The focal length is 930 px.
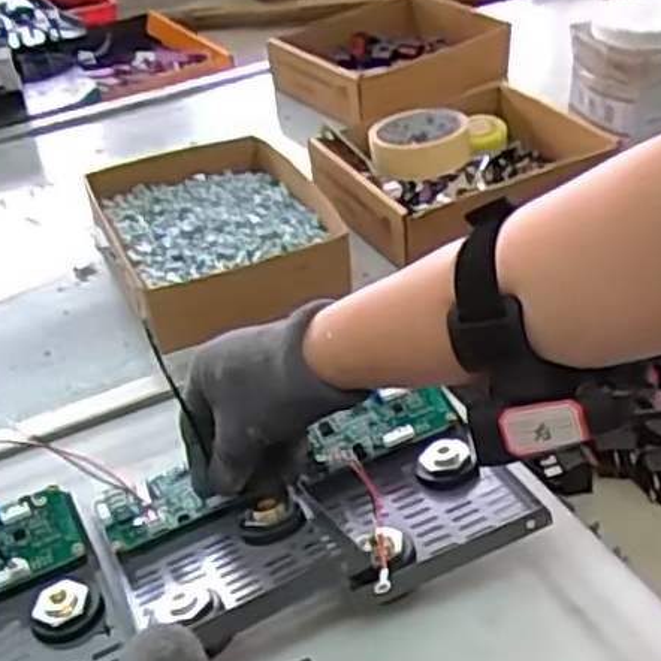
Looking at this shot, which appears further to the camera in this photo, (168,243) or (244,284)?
(168,243)

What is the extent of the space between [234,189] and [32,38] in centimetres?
61.7

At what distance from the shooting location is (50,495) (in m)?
0.524

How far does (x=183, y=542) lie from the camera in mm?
529

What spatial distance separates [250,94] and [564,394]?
0.808m

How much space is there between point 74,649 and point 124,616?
0.030 m

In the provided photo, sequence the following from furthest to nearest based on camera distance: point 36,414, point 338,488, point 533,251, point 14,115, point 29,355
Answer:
point 14,115, point 29,355, point 36,414, point 338,488, point 533,251

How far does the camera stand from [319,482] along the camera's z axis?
0.562m

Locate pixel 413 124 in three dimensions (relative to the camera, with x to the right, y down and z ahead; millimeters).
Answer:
(80, -195, 914)

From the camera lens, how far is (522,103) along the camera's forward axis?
902 millimetres

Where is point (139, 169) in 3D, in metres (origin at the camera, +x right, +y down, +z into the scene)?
(-0.173, -0.143, 0.864)

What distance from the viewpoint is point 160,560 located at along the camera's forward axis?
52.2 cm

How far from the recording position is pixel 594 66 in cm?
83.4

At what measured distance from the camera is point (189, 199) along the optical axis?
837 millimetres

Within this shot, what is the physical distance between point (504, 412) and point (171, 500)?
22.8 centimetres

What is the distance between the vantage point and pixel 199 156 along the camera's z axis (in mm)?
882

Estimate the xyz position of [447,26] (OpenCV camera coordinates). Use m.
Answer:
(0.144, -0.368, 1.175)

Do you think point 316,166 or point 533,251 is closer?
point 533,251

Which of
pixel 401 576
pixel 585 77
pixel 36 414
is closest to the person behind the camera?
pixel 401 576

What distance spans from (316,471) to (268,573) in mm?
99

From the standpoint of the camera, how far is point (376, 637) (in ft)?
1.576

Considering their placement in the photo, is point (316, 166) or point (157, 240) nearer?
point (157, 240)

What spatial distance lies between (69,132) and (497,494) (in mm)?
753
